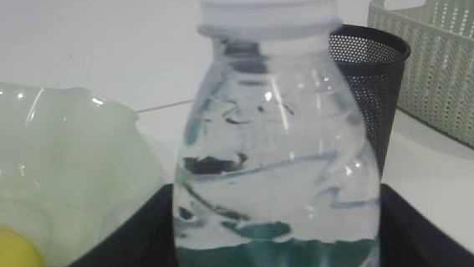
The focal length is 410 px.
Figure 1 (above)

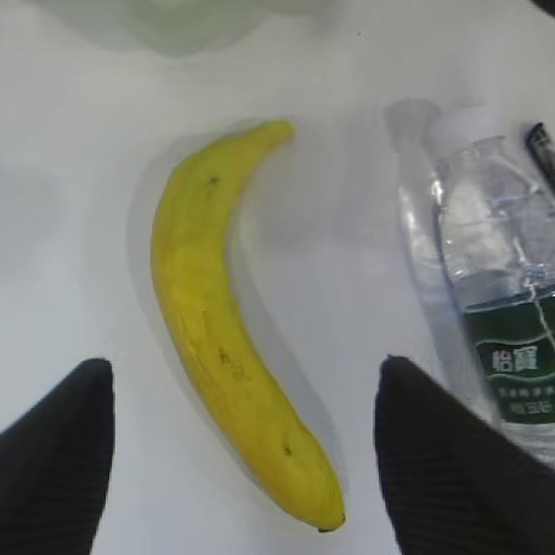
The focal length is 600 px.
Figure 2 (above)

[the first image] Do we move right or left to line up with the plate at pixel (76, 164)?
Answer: left
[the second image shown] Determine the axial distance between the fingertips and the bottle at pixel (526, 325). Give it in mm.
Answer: around 135 millimetres
